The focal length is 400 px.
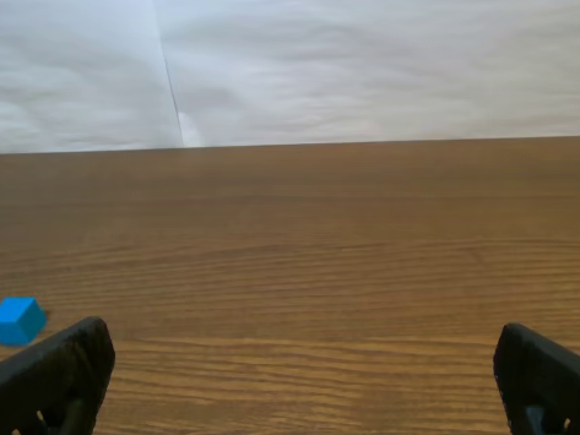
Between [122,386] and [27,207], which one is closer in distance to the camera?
[122,386]

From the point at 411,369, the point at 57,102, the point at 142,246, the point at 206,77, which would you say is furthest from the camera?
the point at 57,102

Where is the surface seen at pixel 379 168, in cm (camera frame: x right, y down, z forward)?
(12.2, -6.7, 54.4)

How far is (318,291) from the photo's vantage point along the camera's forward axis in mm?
355

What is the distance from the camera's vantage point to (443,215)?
17.37 inches

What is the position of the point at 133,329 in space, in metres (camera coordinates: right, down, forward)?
(-0.129, 0.092, 0.333)

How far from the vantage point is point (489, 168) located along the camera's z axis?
0.523m

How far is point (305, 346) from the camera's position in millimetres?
306

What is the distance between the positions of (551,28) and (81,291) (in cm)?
63.3

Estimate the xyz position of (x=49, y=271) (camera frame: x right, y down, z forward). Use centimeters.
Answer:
(-24.0, 5.4, 40.6)

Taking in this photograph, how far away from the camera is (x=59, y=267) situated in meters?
0.408

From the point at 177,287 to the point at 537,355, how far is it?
33.2cm

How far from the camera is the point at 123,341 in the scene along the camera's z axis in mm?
322

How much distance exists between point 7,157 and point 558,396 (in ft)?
2.605

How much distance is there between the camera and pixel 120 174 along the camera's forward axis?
584 mm

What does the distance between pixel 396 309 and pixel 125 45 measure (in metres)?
0.510

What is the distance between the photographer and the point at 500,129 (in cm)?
59.0

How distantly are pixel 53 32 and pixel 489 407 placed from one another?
0.676 m

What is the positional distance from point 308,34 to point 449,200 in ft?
0.943

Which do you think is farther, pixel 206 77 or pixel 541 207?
pixel 206 77

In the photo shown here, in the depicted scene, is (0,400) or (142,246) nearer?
(0,400)

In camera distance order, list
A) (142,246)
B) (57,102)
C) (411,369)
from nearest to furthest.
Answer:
(411,369)
(142,246)
(57,102)

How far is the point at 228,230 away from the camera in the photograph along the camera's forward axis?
444 mm
